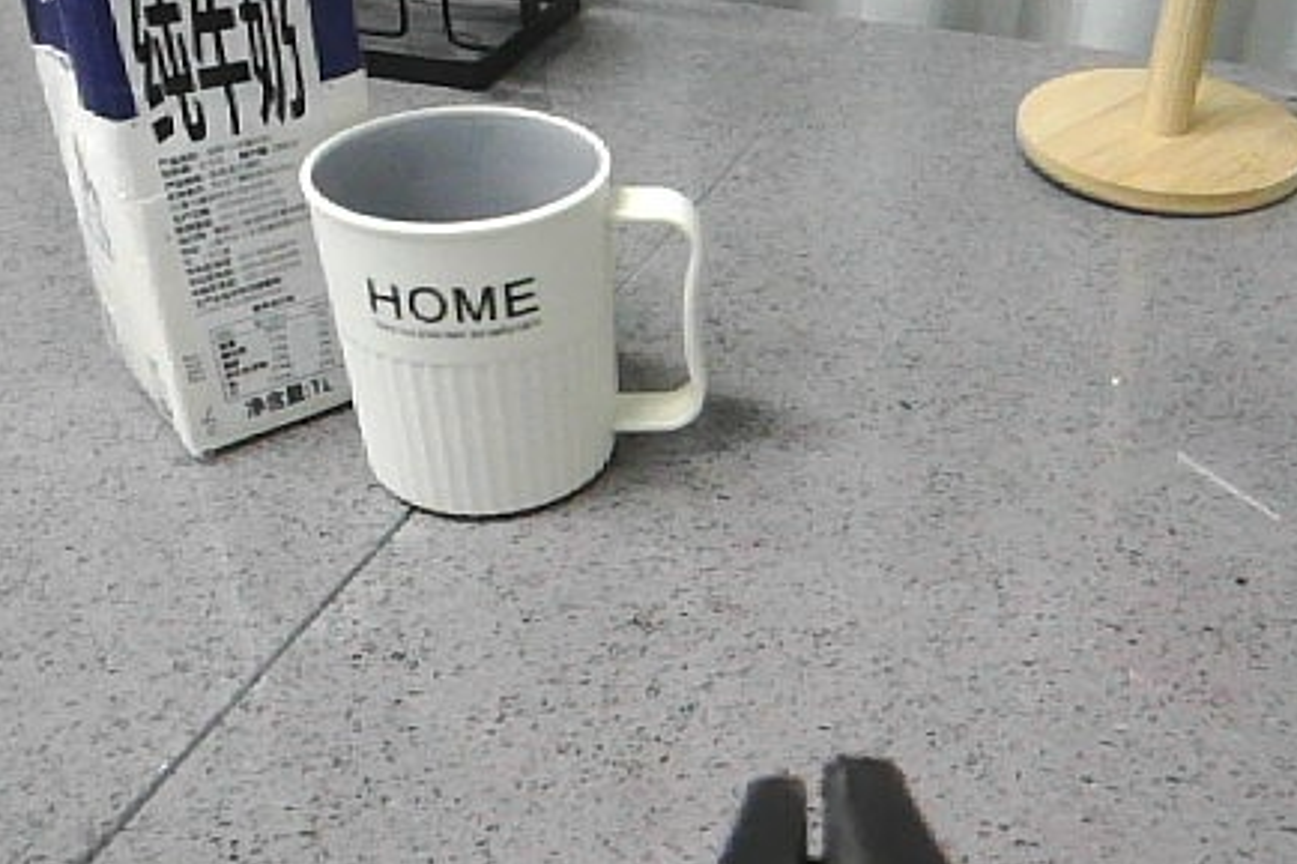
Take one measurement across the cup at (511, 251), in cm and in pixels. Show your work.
Physical size: about 11.6 cm
Edges: (477, 107), (569, 491)
Size in the image = sqrt((569 - 477)^2 + (491 - 107)^2) = 395 px
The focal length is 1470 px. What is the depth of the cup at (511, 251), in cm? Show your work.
Depth = focal length * physical size / size in the image = 1470 * 11.6 / 395 = 43.2 cm
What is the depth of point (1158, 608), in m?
0.406
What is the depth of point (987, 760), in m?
0.359
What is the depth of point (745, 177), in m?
0.625
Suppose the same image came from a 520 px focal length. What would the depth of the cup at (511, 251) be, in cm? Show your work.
Depth = focal length * physical size / size in the image = 520 * 11.6 / 395 = 15.3 cm
